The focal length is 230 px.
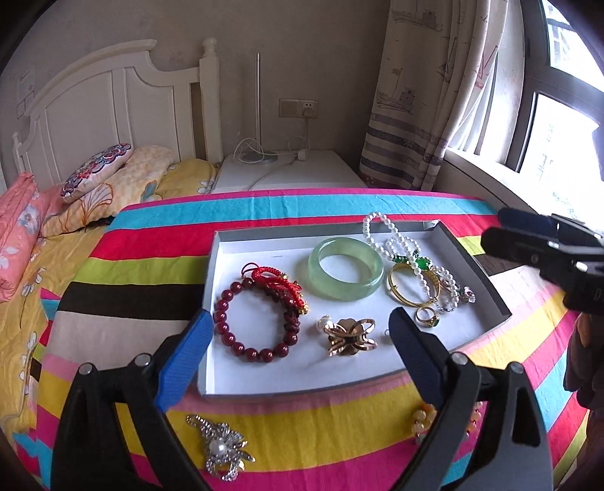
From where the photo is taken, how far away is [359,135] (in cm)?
101.7

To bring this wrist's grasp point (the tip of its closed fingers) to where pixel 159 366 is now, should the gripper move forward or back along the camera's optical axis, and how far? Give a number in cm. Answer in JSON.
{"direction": "back", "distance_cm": 6.6}

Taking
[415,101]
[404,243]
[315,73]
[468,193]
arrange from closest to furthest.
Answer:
[404,243] → [468,193] → [415,101] → [315,73]

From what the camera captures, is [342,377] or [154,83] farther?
[154,83]

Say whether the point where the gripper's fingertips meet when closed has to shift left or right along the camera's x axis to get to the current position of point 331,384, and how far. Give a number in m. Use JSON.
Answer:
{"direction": "right", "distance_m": 0.023}

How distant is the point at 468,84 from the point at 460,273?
1.703ft

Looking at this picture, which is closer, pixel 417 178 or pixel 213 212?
pixel 213 212

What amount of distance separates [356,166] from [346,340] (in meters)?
1.09

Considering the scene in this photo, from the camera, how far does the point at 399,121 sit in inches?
26.69

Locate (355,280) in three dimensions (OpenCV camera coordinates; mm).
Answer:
(55, 33, 233)

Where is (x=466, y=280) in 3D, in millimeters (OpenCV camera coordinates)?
(202, 38, 230)

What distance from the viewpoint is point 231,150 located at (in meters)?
0.96

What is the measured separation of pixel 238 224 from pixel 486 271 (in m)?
0.36

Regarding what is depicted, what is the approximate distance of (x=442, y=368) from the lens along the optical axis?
62 millimetres

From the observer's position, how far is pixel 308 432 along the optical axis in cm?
12.5

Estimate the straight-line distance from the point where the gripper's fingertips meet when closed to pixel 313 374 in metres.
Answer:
0.07

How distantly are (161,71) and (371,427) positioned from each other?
3.903 feet

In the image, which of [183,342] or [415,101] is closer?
[183,342]

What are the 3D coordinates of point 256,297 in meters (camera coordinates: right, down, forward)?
(-0.042, 0.045, 0.210)

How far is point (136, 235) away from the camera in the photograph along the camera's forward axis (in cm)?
27.4

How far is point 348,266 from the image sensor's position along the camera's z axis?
0.25m

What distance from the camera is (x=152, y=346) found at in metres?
0.16

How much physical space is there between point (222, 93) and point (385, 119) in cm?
67.3

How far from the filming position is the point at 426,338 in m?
0.08

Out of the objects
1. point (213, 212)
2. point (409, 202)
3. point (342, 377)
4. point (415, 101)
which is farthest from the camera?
point (415, 101)

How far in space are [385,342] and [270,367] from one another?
0.327ft

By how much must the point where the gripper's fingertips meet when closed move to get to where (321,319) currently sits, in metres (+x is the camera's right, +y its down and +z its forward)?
(0.017, 0.023, 0.054)
